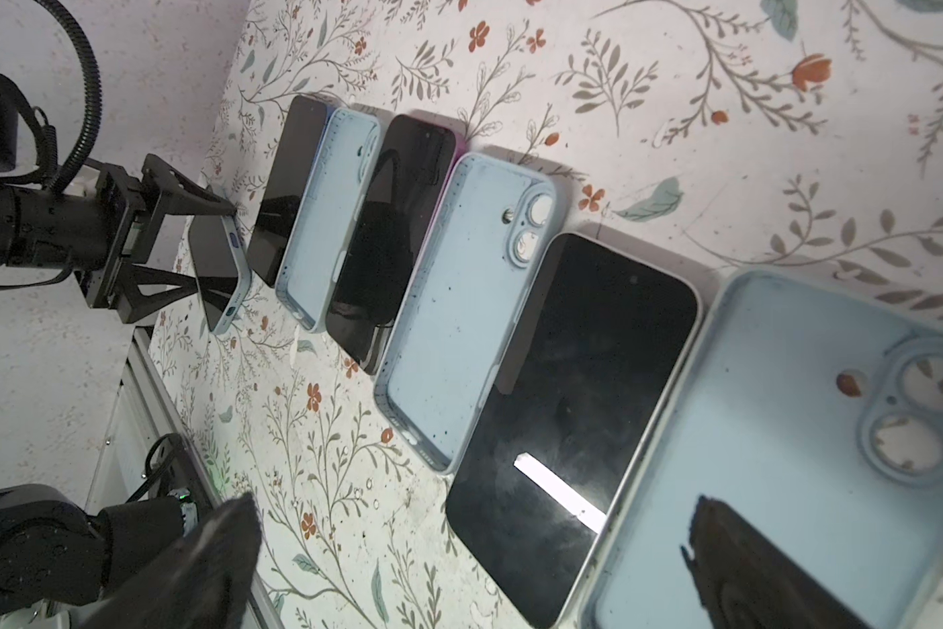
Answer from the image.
**Suppose the image is cut in two down the middle and only the right piece is saved. Is the part of the empty case at (799, 457) in the saved piece?**
Yes.

**Hooking the empty case at (799, 457) and towing it leftward across the picture would take it which way, toward the centre or away from the centre?**
Toward the centre.

